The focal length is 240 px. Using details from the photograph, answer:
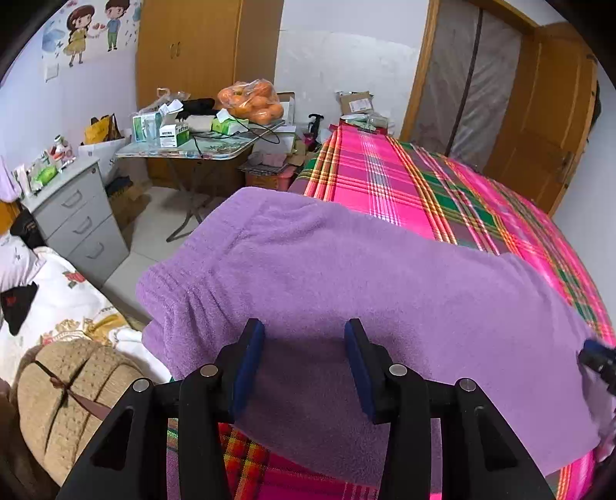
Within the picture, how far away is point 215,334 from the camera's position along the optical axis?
0.352ft

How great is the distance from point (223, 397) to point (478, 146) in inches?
87.39

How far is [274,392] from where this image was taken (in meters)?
0.097

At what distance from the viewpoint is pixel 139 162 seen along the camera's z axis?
4.156ft

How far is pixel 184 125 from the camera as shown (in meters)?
0.657

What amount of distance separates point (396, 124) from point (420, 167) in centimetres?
128.8

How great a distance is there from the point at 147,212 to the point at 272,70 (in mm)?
1283

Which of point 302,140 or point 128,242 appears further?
point 302,140

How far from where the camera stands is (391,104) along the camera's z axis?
1248 mm

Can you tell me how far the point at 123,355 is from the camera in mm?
304

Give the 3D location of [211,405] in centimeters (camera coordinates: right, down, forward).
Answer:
(-2.9, 4.4, 6.0)

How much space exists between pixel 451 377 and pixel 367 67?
5.613ft

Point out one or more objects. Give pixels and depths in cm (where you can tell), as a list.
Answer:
- white floral quilt [69,304]
- folding table [185,152]: 63.3 cm
- grey drawer cabinet [77,215]
- wooden door [539,127]
- purple fleece garment [366,277]: 14.7 cm

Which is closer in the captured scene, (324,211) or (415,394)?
(415,394)

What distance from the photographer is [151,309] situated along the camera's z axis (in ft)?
0.332

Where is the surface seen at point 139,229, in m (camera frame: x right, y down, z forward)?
(-1.010, -0.212, 1.170)

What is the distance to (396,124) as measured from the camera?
1.329 m

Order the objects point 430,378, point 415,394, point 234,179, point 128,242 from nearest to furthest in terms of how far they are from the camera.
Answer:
point 415,394, point 430,378, point 128,242, point 234,179
